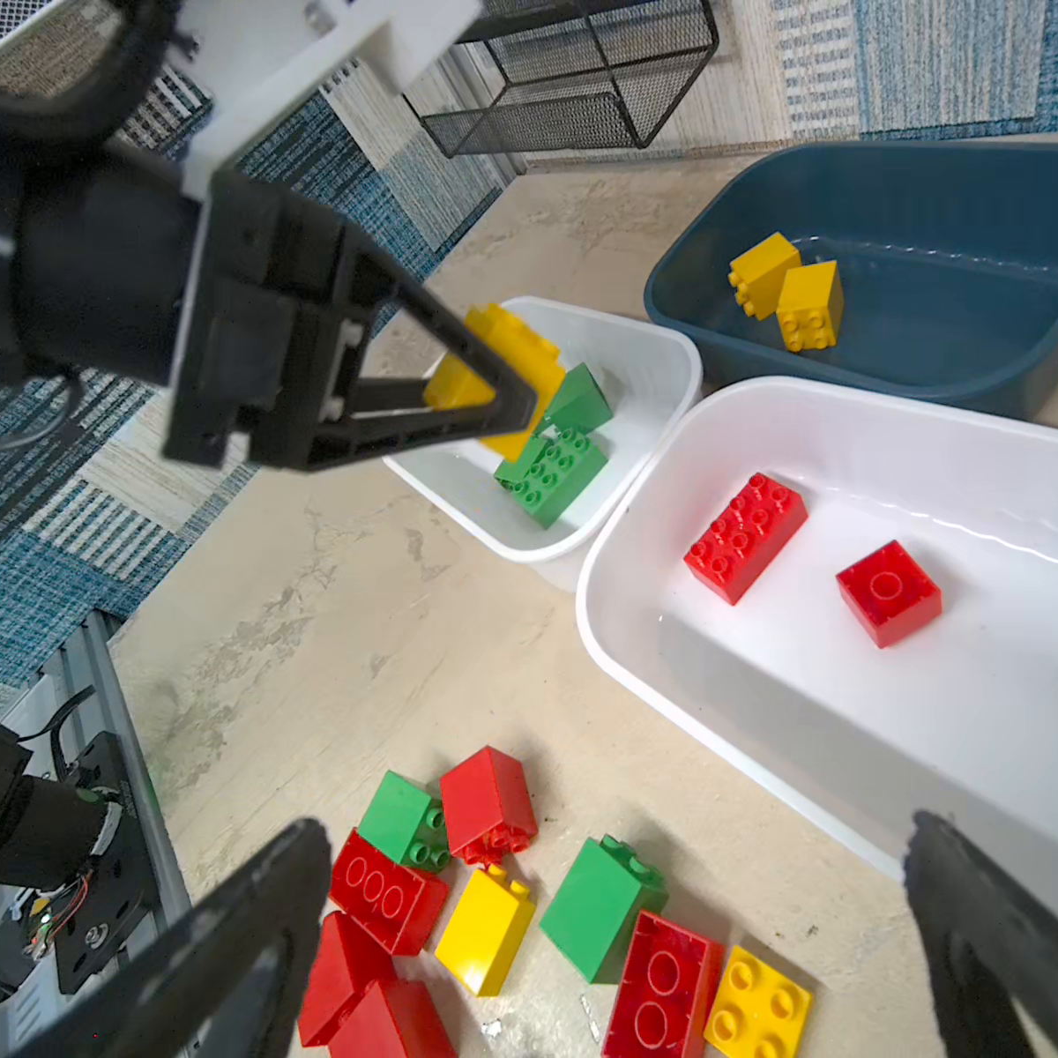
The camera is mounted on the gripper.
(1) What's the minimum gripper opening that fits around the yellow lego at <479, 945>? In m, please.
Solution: approximately 0.036 meters
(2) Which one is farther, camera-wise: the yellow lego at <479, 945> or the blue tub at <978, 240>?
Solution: the blue tub
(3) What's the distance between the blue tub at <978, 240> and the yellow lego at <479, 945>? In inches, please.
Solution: approximately 17.6 inches
